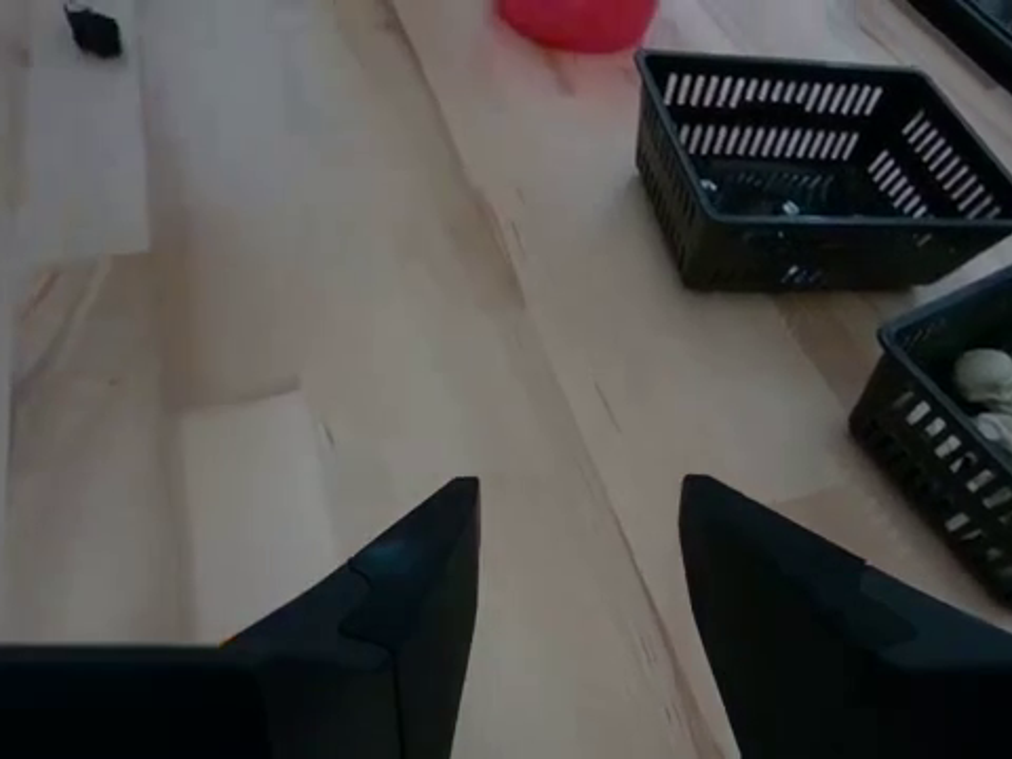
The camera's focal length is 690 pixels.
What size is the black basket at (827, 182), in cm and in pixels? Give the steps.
Actual size ~ 15.8 cm
Edges: (639, 170), (1004, 170)
Apparent size = 1004 - 639 = 365 px
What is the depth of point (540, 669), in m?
0.201
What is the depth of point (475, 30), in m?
0.394
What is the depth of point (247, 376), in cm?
24.3
